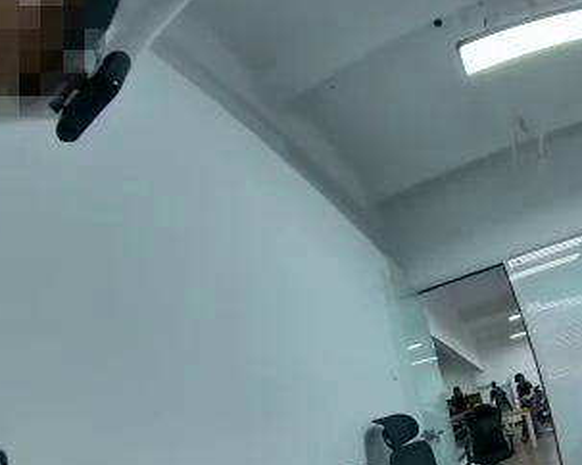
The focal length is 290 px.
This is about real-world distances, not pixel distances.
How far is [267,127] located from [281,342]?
1.567 metres

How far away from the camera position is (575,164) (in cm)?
211.2

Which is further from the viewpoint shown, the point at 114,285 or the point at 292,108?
the point at 292,108

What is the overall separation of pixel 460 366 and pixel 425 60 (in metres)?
3.751

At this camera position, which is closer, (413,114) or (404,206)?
(413,114)

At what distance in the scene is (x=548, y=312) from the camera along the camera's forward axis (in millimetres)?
1752

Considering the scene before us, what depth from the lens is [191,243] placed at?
94.4 cm

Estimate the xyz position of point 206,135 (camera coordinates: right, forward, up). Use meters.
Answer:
(-0.345, 1.254, 0.398)

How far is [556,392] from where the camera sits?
141.2cm

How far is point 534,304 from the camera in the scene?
73.08 inches

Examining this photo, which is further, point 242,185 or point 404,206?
point 404,206

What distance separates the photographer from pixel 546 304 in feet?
5.875

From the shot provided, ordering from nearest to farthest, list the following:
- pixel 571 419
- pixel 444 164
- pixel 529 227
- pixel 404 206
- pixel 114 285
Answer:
pixel 114 285
pixel 571 419
pixel 529 227
pixel 444 164
pixel 404 206

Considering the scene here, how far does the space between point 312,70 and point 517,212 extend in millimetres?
2162

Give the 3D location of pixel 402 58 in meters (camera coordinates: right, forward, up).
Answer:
(0.711, 1.988, 1.294)

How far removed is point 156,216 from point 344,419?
1.044 meters

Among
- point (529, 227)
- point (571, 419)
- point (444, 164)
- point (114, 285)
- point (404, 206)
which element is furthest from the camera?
point (404, 206)

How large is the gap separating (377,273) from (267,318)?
1292mm

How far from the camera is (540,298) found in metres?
1.845

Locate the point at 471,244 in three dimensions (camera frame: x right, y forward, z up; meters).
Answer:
(1.696, 2.472, -0.036)

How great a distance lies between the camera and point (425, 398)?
1790mm

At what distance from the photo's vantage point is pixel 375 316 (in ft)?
5.725

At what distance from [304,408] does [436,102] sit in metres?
2.433
